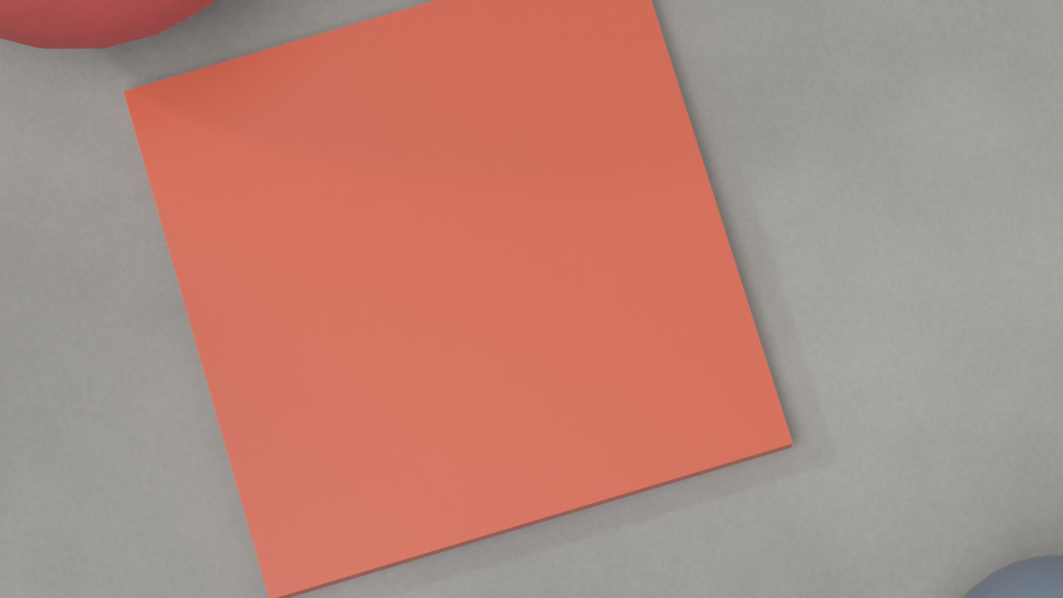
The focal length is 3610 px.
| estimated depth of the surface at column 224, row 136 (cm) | 58.7 |
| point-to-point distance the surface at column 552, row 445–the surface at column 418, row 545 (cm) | 2.7 |
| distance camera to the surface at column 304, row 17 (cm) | 59.6 |
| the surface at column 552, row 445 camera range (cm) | 57.7 |
